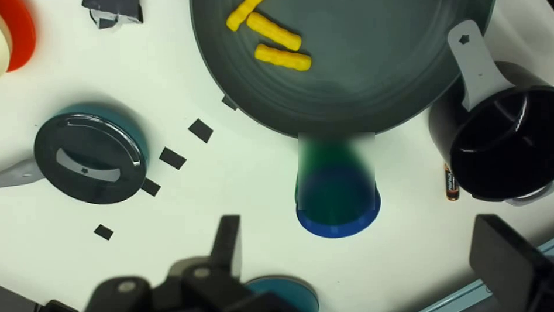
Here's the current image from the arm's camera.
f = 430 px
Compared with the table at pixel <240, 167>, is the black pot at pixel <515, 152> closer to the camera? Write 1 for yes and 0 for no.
1
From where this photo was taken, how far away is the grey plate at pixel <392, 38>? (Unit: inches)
16.2
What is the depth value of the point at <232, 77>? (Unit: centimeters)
40.3
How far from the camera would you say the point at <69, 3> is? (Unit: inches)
15.4
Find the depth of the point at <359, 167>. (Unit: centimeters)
39.2
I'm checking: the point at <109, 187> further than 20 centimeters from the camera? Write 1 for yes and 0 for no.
1
